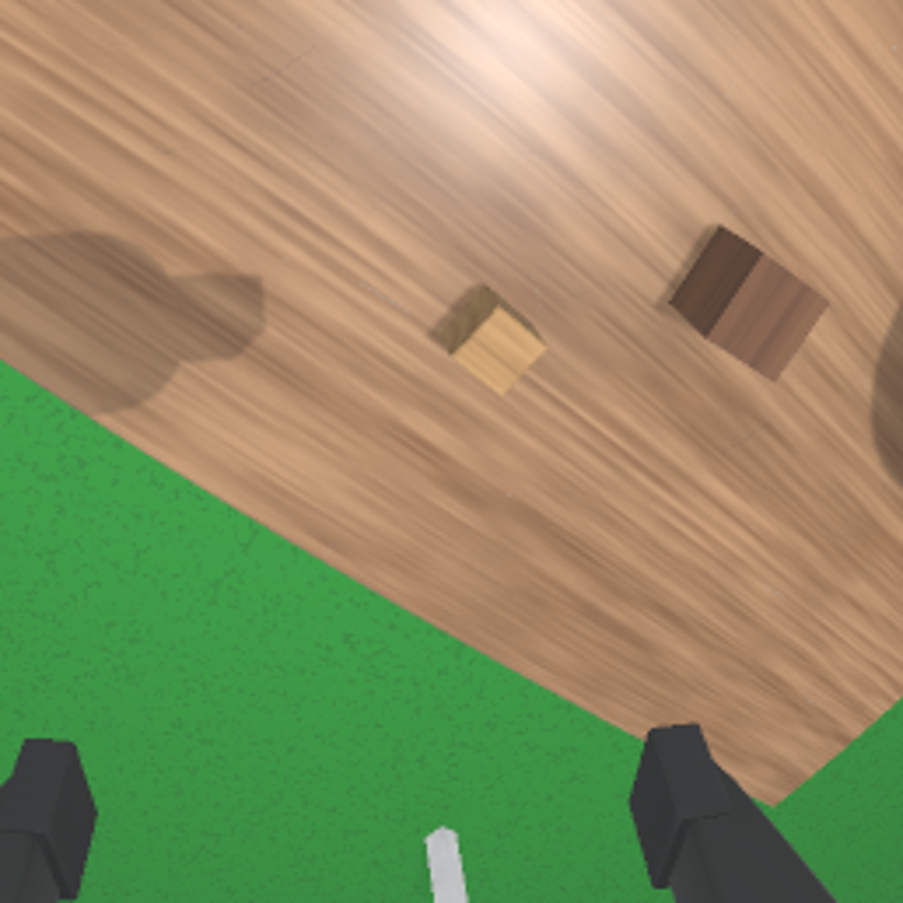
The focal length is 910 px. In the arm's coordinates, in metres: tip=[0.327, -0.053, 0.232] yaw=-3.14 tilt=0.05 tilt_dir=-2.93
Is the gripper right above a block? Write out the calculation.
Block: at (495, 341)
Spot straight below the gripper: (320, 280)
Error right in the picture ≈ 0.060 m
Error up in the picture ≈ -0.016 m
Picture right, in the arm's axes = (cos(yaw), sin(yaw)) = (cos(-3.14), sin(-3.14)) = (-1.000, -0.002)
Picture up, in the arm's axes = (-sin(yaw), cos(yaw)) = (0.002, -1.000)
Move = error right × picture right + error up × picture up = 0.060 × (-1.000, -0.002) + (-0.016) × (0.002, -1.000) = (-0.060, 0.016) m
Target = tip + move = (0.327, -0.053) + (-0.060, 0.016) = (0.267, -0.037) m
Length of the move = √((-0.060)² + 0.016²) = 0.062 m
Lined up (within 0.02 m)? 0.062 ≥ 0.02, so no
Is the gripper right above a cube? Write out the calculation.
Cube: at (747, 302)
Spot straight below the gripper: (320, 280)
Error right in the picture ≈ 0.150 m
Error up in the picture ≈ 0.001 m
Picture right, in the arm's axes = (cos(yaw), sin(yaw)) = (cos(-3.14), sin(-3.14)) = (-1.000, -0.002)
Picture up, in the arm's axes = (-sin(yaw), cos(yaw)) = (0.002, -1.000)
Move = error right × picture right + error up × picture up = 0.150 × (-1.000, -0.002) + 0.001 × (0.002, -1.000) = (-0.150, -0.001) m
Target = tip + move = (0.327, -0.053) + (-0.150, -0.001) = (0.177, -0.054) m
Length of the move = √((-0.150)² + (-0.001)²) = 0.150 m
Lined up (within 0.02 m)? 0.150 ≥ 0.02, so no
